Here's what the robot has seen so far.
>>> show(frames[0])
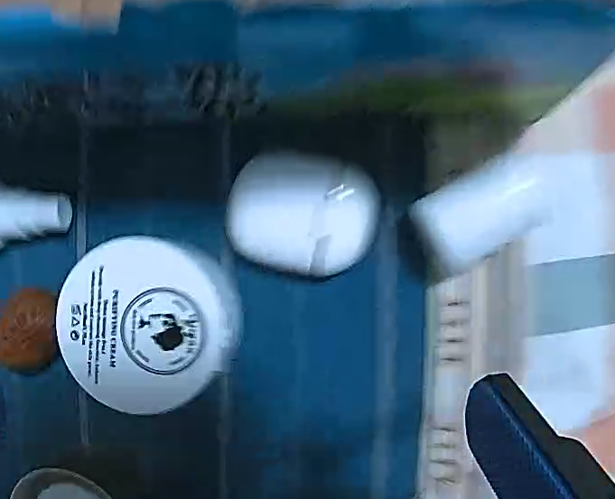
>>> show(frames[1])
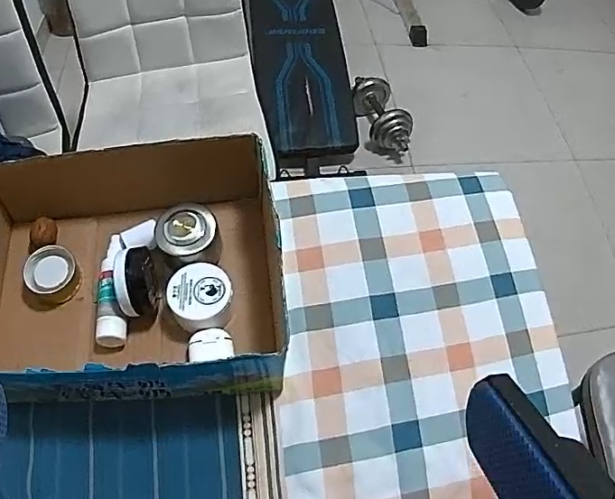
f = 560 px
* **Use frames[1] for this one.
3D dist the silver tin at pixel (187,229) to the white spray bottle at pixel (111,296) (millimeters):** 107
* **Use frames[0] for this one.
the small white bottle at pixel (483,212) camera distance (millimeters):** 195
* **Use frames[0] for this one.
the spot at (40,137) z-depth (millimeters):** 228
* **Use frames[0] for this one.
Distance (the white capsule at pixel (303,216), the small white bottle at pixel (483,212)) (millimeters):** 67
